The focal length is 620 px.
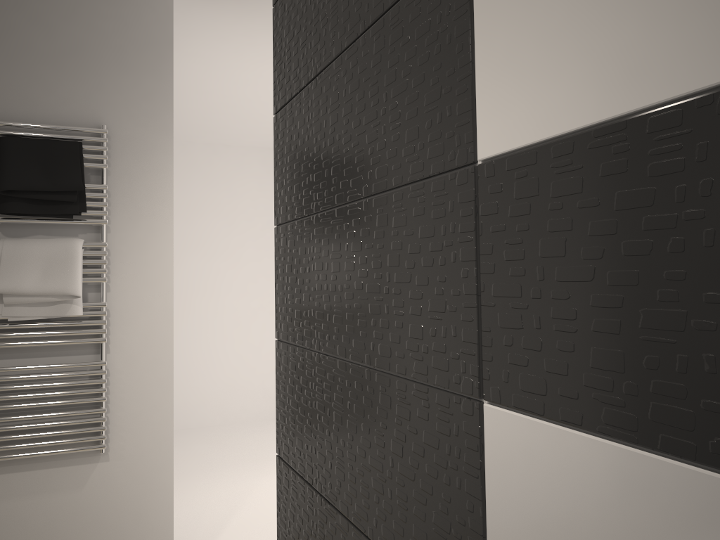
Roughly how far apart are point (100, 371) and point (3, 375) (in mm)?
337

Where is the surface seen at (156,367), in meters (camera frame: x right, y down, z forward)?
(-0.83, 0.48, 2.54)

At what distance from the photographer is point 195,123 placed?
4.94 metres

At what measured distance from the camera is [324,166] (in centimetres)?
122

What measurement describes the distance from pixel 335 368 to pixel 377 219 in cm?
33

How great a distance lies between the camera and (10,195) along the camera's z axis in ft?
7.43

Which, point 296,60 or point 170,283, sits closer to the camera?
point 296,60

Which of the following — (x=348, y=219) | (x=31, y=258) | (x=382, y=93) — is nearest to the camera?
(x=382, y=93)

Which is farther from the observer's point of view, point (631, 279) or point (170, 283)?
point (170, 283)

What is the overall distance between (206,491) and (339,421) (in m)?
3.05

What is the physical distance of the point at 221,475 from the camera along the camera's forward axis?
4.11 m

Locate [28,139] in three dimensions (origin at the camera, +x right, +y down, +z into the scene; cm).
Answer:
(-124, -41, 233)

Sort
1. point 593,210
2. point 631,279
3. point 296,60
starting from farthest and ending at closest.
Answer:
point 296,60, point 593,210, point 631,279

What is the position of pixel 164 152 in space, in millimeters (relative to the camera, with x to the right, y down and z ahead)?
(-815, -402, 2595)

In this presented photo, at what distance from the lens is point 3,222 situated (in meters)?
2.32

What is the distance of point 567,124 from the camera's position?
598mm

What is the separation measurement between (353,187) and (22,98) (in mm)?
1894

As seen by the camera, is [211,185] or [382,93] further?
[211,185]

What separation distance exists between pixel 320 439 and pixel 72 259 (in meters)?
1.54

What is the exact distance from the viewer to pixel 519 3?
2.18ft

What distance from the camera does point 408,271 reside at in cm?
90

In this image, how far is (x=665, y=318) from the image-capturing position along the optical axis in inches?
19.5

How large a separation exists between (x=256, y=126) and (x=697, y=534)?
489 centimetres
